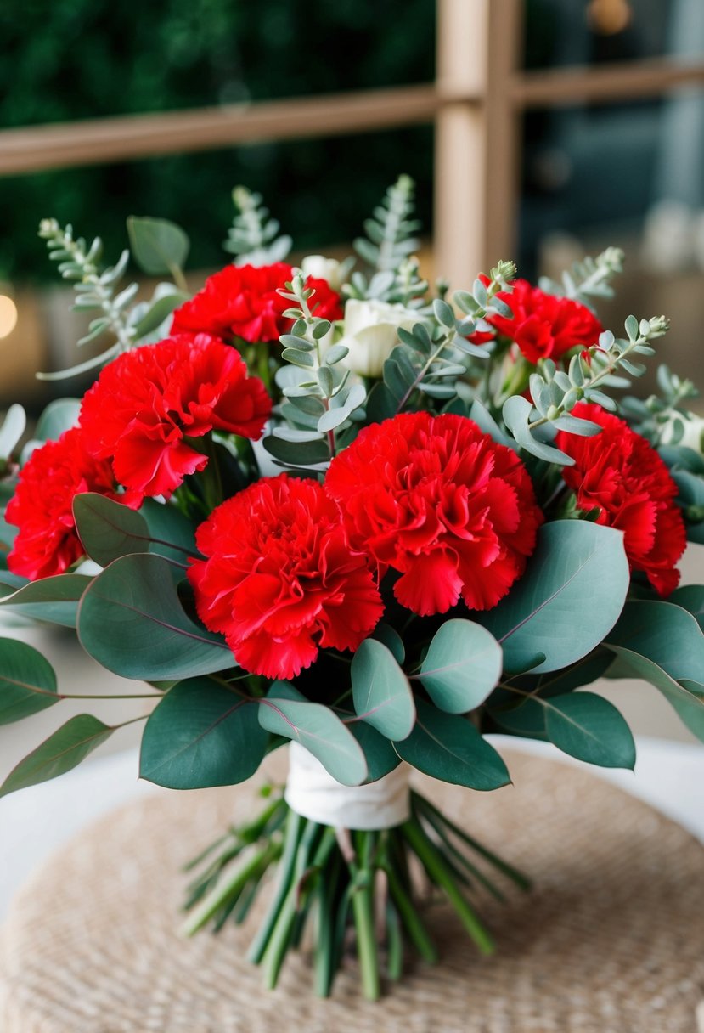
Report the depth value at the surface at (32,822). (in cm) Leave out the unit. 87.1
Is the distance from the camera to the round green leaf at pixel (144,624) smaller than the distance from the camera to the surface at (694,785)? yes
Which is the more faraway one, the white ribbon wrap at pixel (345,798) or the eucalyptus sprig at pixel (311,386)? white ribbon wrap
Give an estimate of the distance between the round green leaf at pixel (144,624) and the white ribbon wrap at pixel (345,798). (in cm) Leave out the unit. 14.1
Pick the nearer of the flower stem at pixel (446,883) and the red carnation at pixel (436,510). red carnation
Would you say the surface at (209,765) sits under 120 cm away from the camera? yes
